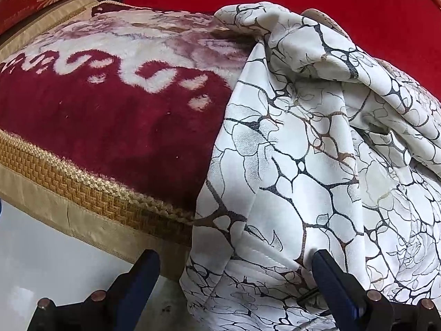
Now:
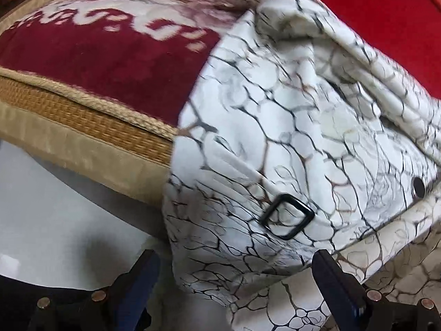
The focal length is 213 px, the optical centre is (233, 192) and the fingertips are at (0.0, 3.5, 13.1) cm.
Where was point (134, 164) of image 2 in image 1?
[146, 243]
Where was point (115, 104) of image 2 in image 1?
[113, 184]
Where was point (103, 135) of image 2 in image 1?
[106, 212]
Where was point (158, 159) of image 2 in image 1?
[173, 239]
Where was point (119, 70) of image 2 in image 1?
[113, 142]
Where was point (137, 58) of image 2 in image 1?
[132, 124]
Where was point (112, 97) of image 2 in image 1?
[109, 176]
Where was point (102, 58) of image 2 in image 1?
[91, 124]
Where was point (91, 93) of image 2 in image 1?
[85, 170]
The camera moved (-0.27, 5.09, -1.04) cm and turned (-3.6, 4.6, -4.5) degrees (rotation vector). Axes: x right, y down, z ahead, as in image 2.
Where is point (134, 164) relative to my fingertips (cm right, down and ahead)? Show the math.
In image 1: (146, 243)
Lens distortion: too large to triangulate
Depth: about 18.2 cm
Right of the camera: about -9.3 cm
Down from the camera: about -2.7 cm
From the fingertips = (right, down, depth) - fingertips = (-9.3, -2.7, 18.2) - (0.0, 3.5, 13.1) = (-9.3, -6.2, 5.1) cm
If I closed now, would that point be between the fingertips? no
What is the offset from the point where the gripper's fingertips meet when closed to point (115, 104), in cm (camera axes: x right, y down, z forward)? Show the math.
In image 1: (113, 184)
Lens distortion: too large to triangulate
Depth: about 14.4 cm
Right of the camera: about -9.8 cm
Down from the camera: about -7.2 cm
From the fingertips = (right, down, depth) - fingertips = (-9.8, -7.2, 14.4) - (0.0, 3.5, 13.1) = (-9.8, -10.7, 1.3) cm
If I closed now, would that point be between the fingertips? no
